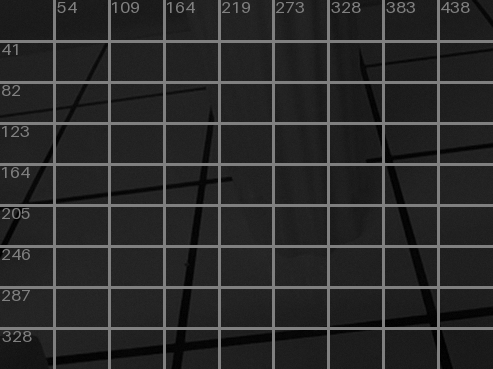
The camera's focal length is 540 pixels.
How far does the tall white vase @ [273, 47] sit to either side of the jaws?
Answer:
Left by 11 mm.
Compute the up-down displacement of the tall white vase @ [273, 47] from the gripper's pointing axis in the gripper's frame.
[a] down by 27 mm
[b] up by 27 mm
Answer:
b
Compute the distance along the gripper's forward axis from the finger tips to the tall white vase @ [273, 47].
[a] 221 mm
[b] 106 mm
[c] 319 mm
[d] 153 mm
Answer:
b
